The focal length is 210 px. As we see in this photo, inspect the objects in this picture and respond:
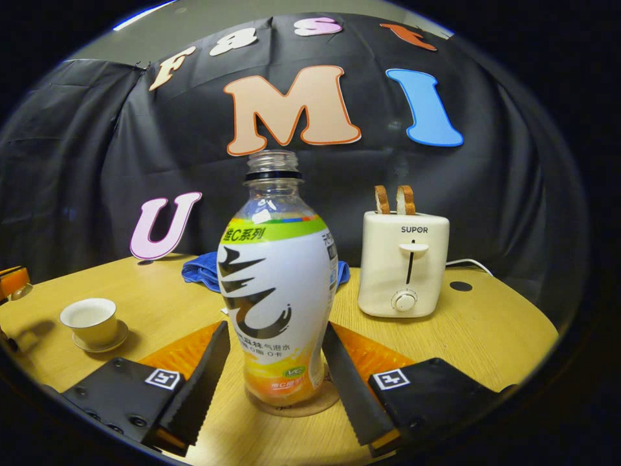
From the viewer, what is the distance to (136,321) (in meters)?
0.22

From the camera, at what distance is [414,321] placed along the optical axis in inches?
10.60

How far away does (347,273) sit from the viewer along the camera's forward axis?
0.50 m

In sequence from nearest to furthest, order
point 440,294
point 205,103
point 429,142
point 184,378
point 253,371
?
point 184,378
point 253,371
point 440,294
point 429,142
point 205,103

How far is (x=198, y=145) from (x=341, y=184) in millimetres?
514

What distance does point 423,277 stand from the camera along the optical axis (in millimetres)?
255

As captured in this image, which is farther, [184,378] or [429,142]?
[429,142]

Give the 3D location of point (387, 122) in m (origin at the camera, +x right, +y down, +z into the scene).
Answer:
(0.226, -0.344, 0.473)

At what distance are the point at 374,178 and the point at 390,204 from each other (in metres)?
0.09

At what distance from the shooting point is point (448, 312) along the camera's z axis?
27.7 centimetres

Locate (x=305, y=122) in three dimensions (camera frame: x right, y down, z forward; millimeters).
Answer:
(-2, -360, 521)

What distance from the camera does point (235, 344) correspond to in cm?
21.7

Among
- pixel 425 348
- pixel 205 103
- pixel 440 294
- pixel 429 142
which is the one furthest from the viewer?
pixel 205 103

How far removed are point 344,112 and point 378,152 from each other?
16.0cm

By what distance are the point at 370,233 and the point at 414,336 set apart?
0.18 metres

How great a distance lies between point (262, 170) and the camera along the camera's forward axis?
0.330 feet

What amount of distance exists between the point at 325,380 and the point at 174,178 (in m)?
0.82

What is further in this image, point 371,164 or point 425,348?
point 371,164

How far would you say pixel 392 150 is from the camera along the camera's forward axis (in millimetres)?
491

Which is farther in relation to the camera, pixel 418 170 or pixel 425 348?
pixel 418 170

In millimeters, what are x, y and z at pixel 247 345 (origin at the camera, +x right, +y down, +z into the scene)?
(-33, 72, 98)

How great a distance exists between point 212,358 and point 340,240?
51.5 cm

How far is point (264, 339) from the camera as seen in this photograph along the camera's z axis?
0.09m
